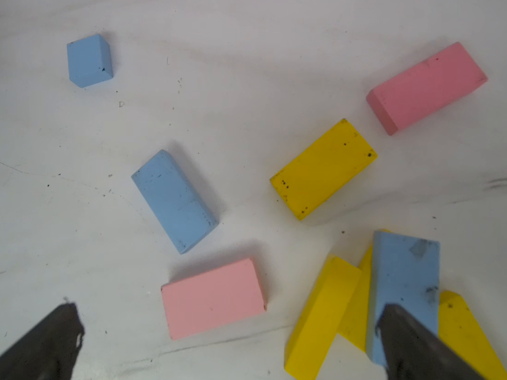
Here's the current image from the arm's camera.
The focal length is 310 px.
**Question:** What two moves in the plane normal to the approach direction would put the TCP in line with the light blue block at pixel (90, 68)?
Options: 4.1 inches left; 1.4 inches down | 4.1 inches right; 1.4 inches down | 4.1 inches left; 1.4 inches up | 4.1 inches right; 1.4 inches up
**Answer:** 4.1 inches left; 1.4 inches up

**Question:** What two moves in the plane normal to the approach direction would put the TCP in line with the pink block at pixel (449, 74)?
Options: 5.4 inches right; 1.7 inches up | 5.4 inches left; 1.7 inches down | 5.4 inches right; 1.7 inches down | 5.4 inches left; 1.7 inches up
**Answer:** 5.4 inches right; 1.7 inches up

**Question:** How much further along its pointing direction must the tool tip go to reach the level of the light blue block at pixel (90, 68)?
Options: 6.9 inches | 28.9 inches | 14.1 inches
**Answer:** 6.9 inches

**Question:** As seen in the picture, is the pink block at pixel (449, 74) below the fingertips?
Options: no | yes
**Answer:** no

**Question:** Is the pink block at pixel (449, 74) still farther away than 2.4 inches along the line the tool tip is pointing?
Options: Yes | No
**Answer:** Yes

